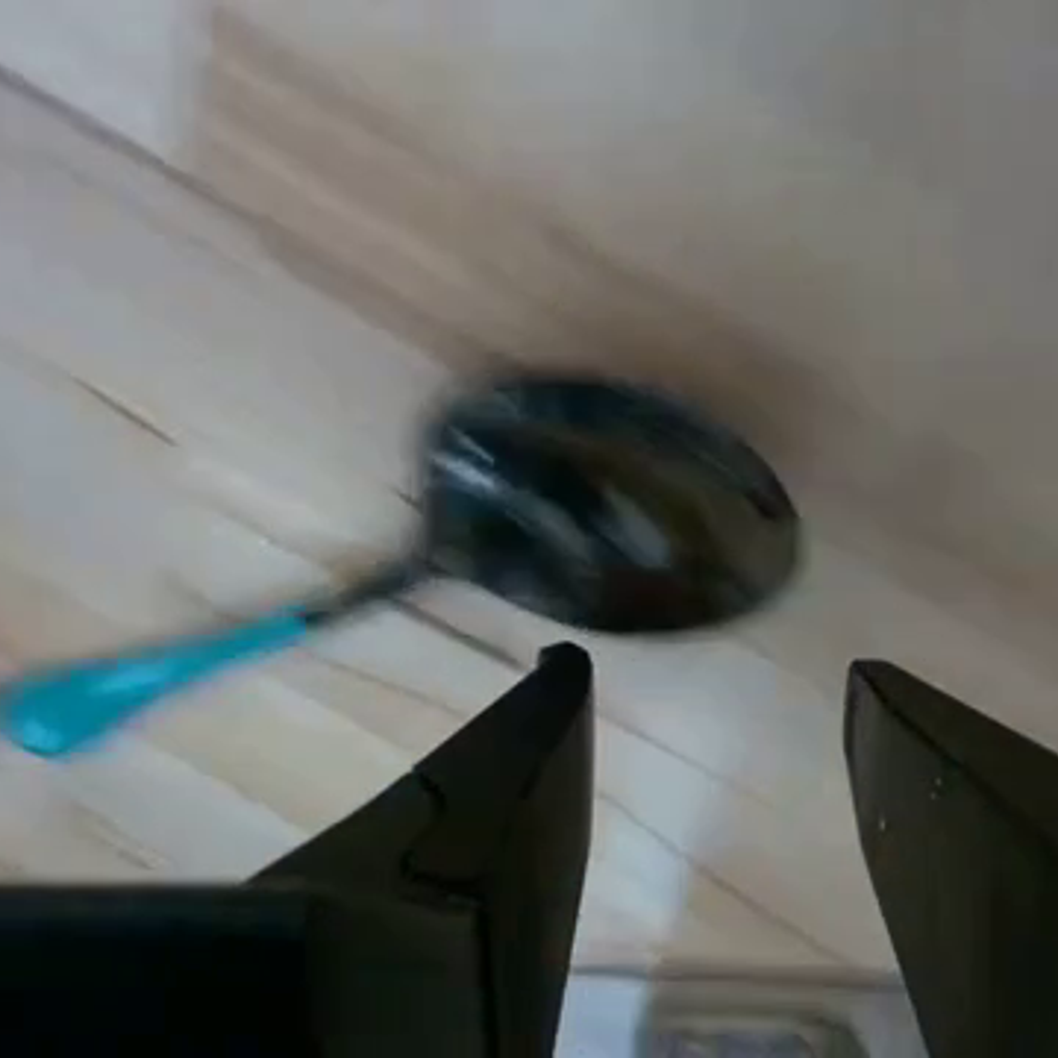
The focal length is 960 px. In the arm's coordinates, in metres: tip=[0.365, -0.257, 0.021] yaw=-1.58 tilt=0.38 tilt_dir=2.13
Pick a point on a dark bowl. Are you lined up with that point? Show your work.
Dark bowl: at (609, 542)
Going straight down, the gripper lands at: (753, 634)
Offset right in the picture ≈ -0.016 m
Offset up in the picture ≈ 0.015 m
Picture right, in the arm's axes = (cos(yaw), sin(yaw)) = (cos(-1.58), sin(-1.58)) = (-0.009, -1.000)
Picture up, in the arm's axes = (-sin(yaw), cos(yaw)) = (1.000, -0.009)
Move = offset right × picture right + offset up × picture up = -0.016 × (-0.009, -1.000) + 0.015 × (1.000, -0.009) = (0.015, 0.016) m
New position = tip + move = (0.365, -0.257) + (0.015, 0.016) = (0.380, -0.241) m
Distance to move = √(0.015² + 0.016²) = 0.022 m
Lined up (within 0.02 m)? 0.022 ≥ 0.02, so no
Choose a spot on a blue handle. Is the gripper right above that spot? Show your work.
Blue handle: at (136, 686)
Going straight down, the gripper lands at: (753, 634)
Offset right in the picture ≈ -0.125 m
Offset up in the picture ≈ -0.052 m
Picture right, in the arm's axes = (cos(yaw), sin(yaw)) = (cos(-1.58), sin(-1.58)) = (-0.009, -1.000)
Picture up, in the arm's axes = (-sin(yaw), cos(yaw)) = (1.000, -0.009)
Move = offset right × picture right + offset up × picture up = -0.125 × (-0.009, -1.000) + (-0.052) × (1.000, -0.009) = (-0.051, 0.125) m
New position = tip + move = (0.365, -0.257) + (-0.051, 0.125) = (0.314, -0.132) m
Distance to move = √((-0.051)² + 0.125²) = 0.135 m
Lined up (within 0.02 m)? 0.135 ≥ 0.02, so no
